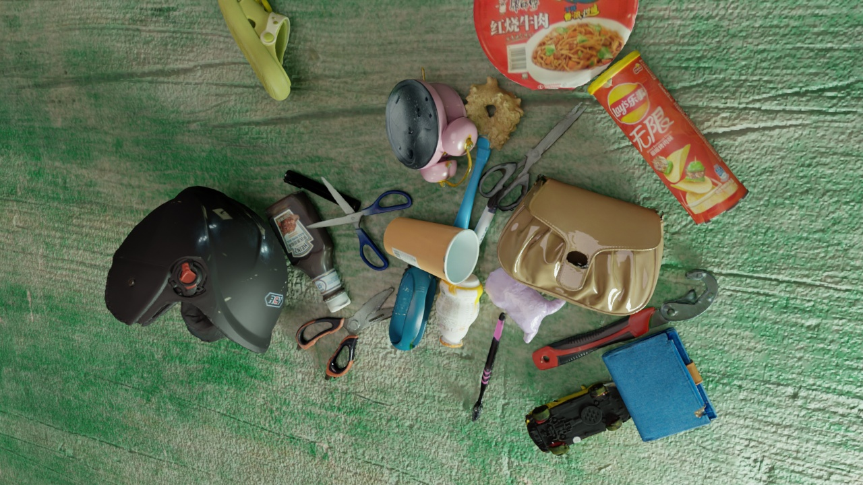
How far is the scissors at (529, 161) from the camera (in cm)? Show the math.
Edges: (581, 102), (503, 211)
Actual size parallel to the image plane ≈ 17.5 cm
Size in the image = sqrt((581 - 503)^2 + (211 - 102)^2) = 134 px
Focal length ≈ 620 px
Depth = focal length * actual size / size in the image = 620 * 17.5 / 134 = 81.0 cm
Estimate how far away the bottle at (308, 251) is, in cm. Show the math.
Edges: (284, 197), (340, 310)
Actual size parallel to the image plane ≈ 20.0 cm
Size in the image = sqrt((340 - 284)^2 + (310 - 197)^2) = 126 px
Depth = focal length * actual size / size in the image = 620 * 20.0 / 126 = 98.4 cm
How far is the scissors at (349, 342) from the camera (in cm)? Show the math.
Edges: (299, 348), (393, 309)
Actual size parallel to the image plane ≈ 16.5 cm
Size in the image = sqrt((393 - 299)^2 + (348 - 309)^2) = 102 px
Depth = focal length * actual size / size in the image = 620 * 16.5 / 102 = 100.3 cm
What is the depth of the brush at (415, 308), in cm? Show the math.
Edges: (422, 269), (401, 350)
Actual size parallel to the image plane ≈ 12.4 cm
Size in the image = sqrt((422 - 401)^2 + (350 - 269)^2) = 84 px
Depth = focal length * actual size / size in the image = 620 * 12.4 / 84 = 91.5 cm
